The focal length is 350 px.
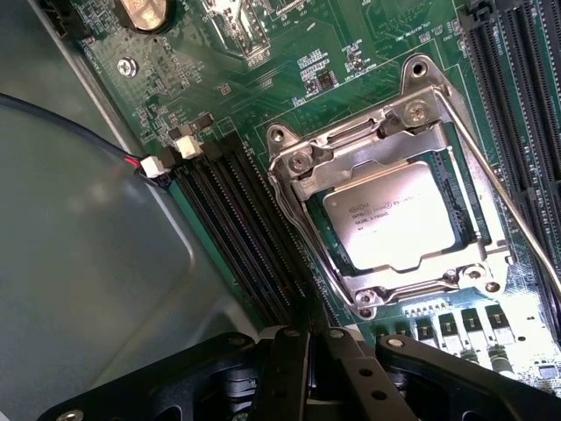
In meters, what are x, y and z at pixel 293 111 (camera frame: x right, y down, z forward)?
(0.005, -0.040, 0.136)

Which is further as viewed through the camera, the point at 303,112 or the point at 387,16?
the point at 303,112

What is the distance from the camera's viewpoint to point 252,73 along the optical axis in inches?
5.24

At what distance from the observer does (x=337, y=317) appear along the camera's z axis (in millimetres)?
177

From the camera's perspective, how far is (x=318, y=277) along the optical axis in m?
0.169

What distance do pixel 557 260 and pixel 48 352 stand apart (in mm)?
180

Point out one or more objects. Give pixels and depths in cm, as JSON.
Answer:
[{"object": "motherboard", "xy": [175, 79], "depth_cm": 14.3}, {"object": "socket", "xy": [302, 162], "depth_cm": 13.8}, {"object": "cpu", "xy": [400, 214], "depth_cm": 13.4}]

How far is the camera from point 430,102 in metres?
0.116

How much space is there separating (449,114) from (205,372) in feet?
0.369

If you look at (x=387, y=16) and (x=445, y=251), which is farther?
(x=445, y=251)

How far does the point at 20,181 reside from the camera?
0.112 meters

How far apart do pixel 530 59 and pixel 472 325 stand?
111 millimetres

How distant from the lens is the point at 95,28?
14.2cm

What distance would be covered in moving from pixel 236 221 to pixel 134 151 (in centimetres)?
5.7

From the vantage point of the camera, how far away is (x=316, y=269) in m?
0.166

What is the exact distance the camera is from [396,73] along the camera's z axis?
12.0 centimetres

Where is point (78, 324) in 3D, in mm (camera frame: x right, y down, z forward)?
(-67, 37, 114)

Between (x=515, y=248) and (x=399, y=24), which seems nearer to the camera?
(x=399, y=24)
